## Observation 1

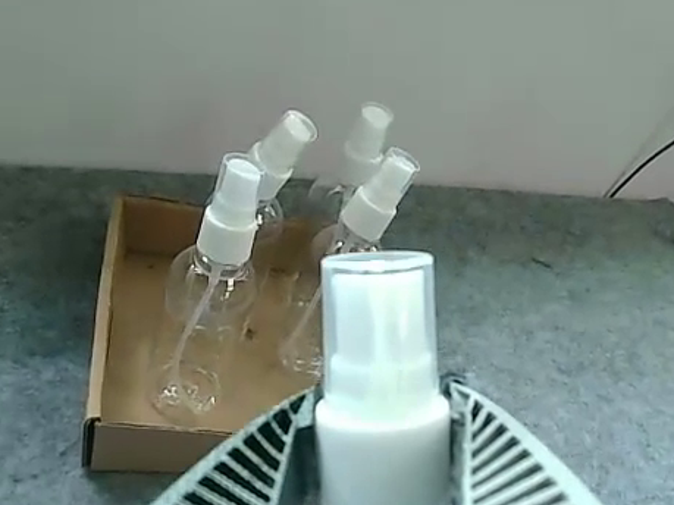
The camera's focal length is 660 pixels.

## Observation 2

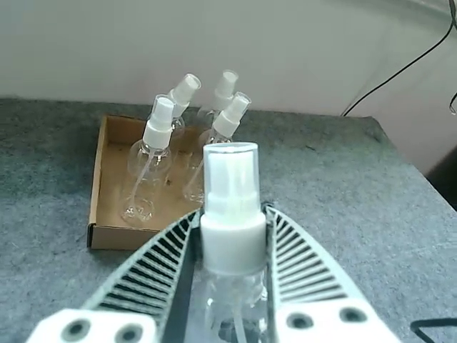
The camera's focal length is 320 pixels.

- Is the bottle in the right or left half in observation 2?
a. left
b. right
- a. left
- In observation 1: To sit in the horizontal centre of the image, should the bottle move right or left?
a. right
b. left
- a. right
